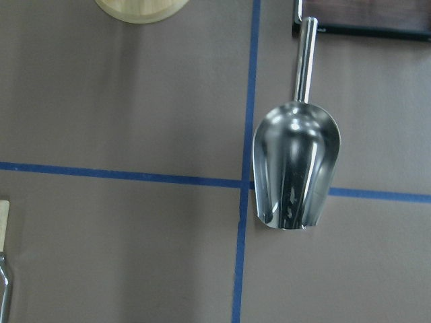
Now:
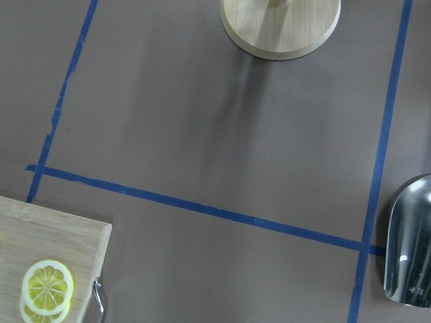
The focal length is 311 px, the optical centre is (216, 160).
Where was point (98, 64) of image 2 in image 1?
out of view
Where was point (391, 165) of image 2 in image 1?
[261, 106]
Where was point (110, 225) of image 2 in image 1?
[6, 202]
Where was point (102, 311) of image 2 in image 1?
[6, 284]
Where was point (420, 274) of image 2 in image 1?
[290, 198]
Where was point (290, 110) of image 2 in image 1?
[164, 68]
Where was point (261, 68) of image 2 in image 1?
[133, 34]
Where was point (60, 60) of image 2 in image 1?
out of view
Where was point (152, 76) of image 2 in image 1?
[30, 55]
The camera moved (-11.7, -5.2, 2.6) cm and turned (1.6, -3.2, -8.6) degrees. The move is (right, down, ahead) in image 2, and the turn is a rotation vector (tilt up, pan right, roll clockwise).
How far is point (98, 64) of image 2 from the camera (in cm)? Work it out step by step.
Match in image 1: out of view, so can't triangulate
Depth ≈ 40.8 cm
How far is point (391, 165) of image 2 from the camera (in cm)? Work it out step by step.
Match in image 1: (261, 106)
Lens distortion: small
Without the rotation = (261, 106) rotated by (-1.6, 3.2, 8.6) degrees = (286, 123)
Disparity in x = 286 − 391 = -105 px
Pixels from centre = 286 − 216 = 70 px
Depth = (focal length × move right − pixels from centre × move ahead) ÷ disparity = (311 × (-11.7) − 70 × 2.6) ÷ (-105) = (-3638.7 − 182) ÷ (-105) = -3820.7 ÷ (-105) = 36.4 cm
